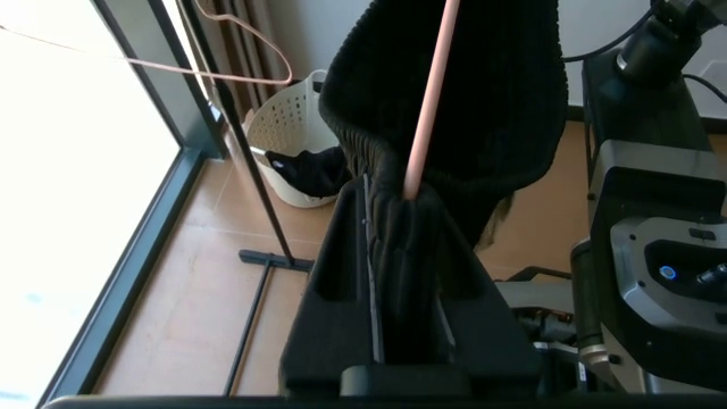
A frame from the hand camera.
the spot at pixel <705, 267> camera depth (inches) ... 17.3
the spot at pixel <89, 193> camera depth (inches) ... 47.4
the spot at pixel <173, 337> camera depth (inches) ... 48.7
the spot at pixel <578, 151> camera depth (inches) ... 64.6
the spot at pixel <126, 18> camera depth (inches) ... 45.2
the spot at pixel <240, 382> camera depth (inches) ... 45.8
